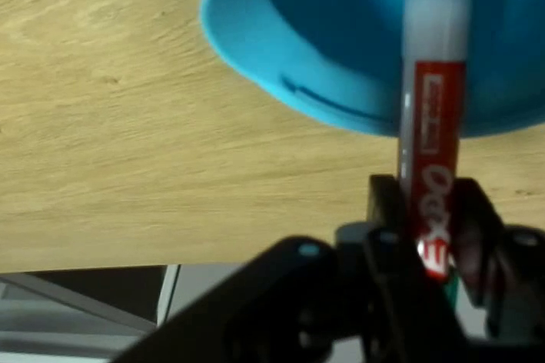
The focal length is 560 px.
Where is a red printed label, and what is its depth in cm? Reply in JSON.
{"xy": [438, 89], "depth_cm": 14.8}
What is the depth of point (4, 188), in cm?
45.9
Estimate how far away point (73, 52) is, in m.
0.280
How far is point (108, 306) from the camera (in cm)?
93.4
